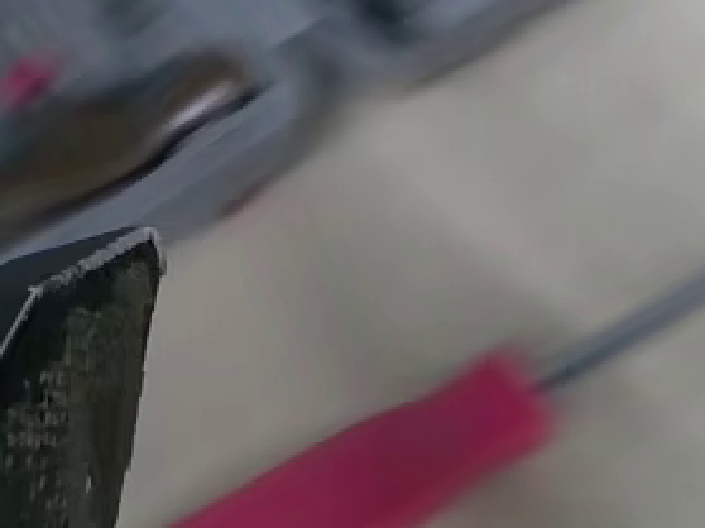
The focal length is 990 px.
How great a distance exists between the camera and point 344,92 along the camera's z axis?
0.706ft

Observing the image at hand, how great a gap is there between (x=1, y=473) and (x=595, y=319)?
0.471 feet

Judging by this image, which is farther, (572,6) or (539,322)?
(572,6)

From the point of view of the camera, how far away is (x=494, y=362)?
0.182 meters

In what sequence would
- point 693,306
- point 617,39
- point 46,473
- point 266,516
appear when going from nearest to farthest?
point 46,473
point 266,516
point 693,306
point 617,39

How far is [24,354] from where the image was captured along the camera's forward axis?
7.0 centimetres

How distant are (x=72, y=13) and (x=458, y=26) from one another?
0.289 feet

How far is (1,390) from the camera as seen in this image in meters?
0.066

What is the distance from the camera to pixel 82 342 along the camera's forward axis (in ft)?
0.265

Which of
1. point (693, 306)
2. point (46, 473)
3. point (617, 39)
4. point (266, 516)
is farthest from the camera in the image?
point (617, 39)

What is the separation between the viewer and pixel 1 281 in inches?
2.94

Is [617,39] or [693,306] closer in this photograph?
[693,306]

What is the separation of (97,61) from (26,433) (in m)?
0.163

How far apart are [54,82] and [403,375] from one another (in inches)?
3.88

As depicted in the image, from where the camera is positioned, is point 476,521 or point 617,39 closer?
point 476,521

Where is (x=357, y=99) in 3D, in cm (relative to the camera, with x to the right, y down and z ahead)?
(0.1, -3.7, 21.8)

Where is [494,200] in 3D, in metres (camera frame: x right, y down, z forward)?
(0.030, -0.014, 0.208)

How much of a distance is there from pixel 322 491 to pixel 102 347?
0.088m

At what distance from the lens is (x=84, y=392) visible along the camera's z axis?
8.1 centimetres

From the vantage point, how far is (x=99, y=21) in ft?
0.740

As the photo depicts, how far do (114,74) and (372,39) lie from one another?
0.185ft

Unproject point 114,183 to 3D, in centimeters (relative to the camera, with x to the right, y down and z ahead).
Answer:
(-4.6, -1.6, 19.5)

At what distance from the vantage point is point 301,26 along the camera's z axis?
0.710 ft
